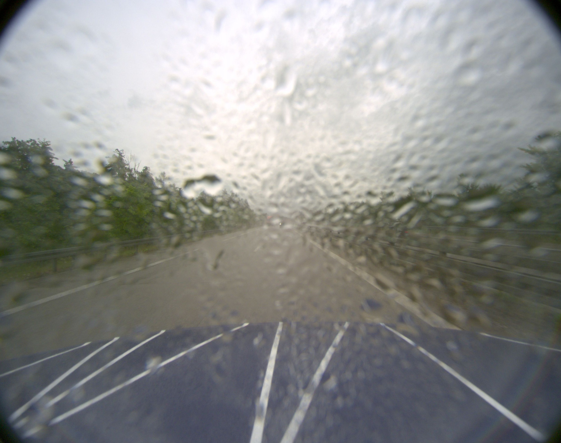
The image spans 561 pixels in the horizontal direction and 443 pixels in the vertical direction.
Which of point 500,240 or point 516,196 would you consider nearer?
point 500,240

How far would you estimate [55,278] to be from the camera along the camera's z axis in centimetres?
666

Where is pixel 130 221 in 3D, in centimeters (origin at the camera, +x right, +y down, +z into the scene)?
(-1200, -16, 1563)

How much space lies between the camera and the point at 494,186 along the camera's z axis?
1767 cm

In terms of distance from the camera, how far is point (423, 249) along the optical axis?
9698 millimetres

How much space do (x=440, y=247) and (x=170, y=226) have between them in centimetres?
2119

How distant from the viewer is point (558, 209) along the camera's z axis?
13461mm

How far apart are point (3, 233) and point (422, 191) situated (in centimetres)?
3675

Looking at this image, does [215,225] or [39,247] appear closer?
[39,247]

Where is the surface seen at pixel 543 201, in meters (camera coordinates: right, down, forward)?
(19.26, -1.60, 14.51)

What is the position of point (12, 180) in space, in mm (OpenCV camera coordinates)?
(-11402, -1814, 8330)

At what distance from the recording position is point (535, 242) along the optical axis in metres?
12.1

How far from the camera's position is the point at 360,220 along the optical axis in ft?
155

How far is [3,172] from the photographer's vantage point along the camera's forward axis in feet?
25.6

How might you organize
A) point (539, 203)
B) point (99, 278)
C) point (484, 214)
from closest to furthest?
point (99, 278) < point (539, 203) < point (484, 214)

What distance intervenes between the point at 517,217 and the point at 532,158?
4654 mm

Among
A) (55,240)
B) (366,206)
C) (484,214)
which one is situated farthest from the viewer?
(366,206)

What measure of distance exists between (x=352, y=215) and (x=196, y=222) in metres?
41.0

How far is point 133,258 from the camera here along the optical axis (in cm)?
1029

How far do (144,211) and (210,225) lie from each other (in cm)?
1590

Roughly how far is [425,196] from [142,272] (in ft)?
101

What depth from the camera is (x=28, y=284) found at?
6043mm

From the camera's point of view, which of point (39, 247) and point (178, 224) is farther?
point (178, 224)
